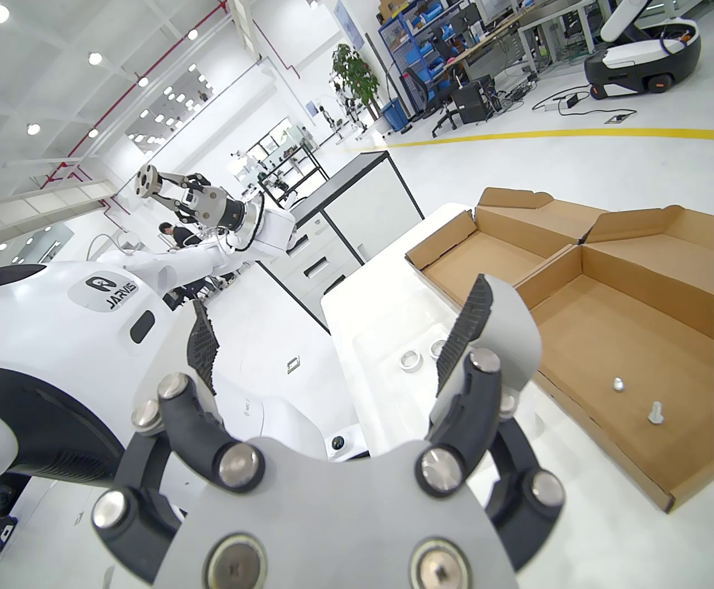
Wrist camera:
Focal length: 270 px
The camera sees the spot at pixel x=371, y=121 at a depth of 16.9ft.
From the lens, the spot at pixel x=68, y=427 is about 0.9ft away.
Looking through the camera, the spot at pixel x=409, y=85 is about 13.3ft away.
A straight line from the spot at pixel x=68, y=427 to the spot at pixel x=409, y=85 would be 16.9ft long.
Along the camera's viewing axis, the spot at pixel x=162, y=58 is 15.1ft out.
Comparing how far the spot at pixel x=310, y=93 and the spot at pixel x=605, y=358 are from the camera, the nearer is the spot at pixel x=605, y=358.
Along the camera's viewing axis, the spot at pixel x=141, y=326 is 1.2ft out.
